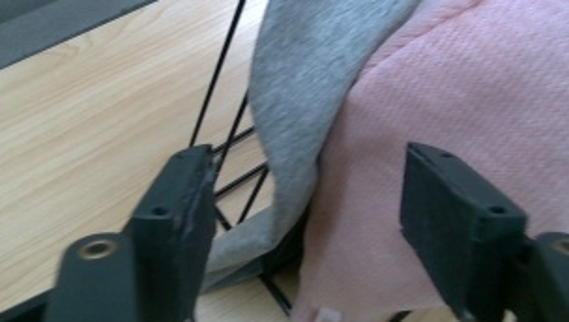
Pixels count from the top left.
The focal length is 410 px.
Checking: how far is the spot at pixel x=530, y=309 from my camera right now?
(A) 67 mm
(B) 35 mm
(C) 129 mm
A
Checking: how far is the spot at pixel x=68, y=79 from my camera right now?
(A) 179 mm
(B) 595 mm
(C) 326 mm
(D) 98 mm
C
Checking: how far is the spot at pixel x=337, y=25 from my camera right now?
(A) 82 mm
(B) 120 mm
B
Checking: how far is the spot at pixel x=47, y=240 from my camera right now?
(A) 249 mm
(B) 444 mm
A
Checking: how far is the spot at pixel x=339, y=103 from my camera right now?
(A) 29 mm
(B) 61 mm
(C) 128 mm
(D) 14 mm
C
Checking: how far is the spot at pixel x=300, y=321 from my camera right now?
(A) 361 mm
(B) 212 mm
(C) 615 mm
B
